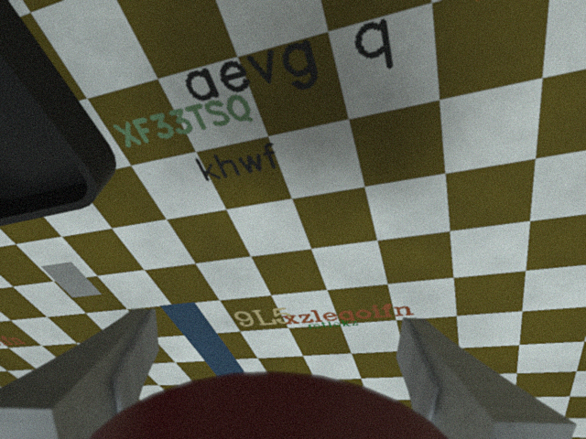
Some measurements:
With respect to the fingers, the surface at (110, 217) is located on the left.
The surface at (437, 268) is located thirteen centimetres from the end effector's fingertips.
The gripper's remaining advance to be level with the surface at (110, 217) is eleven centimetres.
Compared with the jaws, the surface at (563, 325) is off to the right.
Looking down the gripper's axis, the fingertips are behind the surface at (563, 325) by ten centimetres.
